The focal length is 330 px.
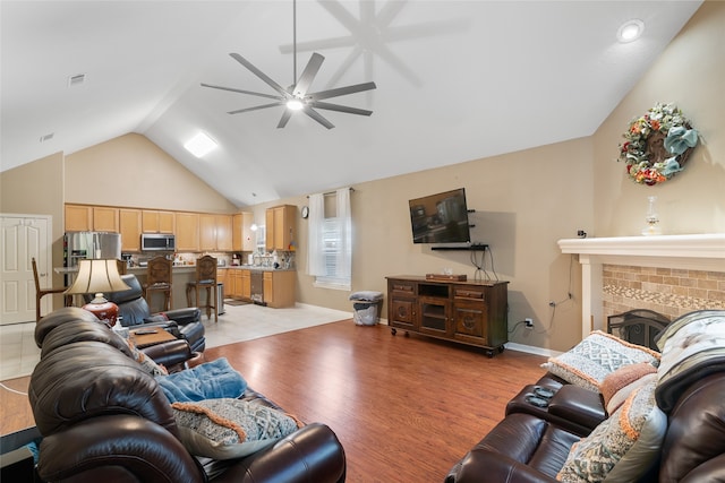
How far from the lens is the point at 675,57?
2.90 meters

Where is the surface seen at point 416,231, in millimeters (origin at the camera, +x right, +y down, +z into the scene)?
(807, -153, 5023)

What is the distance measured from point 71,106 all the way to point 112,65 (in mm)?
1283

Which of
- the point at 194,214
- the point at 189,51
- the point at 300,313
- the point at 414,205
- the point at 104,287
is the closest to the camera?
the point at 104,287

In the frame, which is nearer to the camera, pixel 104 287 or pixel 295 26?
pixel 104 287

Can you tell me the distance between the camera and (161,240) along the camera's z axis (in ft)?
26.8

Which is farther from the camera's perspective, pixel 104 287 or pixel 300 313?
pixel 300 313

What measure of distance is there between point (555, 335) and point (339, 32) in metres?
4.23

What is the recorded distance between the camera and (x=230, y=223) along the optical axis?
9.45m

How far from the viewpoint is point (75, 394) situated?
851 mm

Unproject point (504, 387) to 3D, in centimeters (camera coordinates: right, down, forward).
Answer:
(136, 140, 321)

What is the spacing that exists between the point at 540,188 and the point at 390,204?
2428 millimetres

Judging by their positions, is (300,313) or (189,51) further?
(300,313)

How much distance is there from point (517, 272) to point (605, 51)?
2498 millimetres

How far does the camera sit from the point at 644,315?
3150 mm

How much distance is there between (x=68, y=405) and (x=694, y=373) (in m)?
1.66

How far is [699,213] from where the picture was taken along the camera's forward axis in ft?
9.09

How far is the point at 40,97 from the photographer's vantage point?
339cm

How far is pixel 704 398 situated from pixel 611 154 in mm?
3489

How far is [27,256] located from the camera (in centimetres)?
625

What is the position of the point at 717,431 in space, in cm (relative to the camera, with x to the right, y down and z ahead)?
(82, 44, 78)

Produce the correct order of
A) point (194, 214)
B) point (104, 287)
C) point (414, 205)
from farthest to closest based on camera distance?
point (194, 214)
point (414, 205)
point (104, 287)

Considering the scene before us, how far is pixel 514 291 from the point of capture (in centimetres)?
436
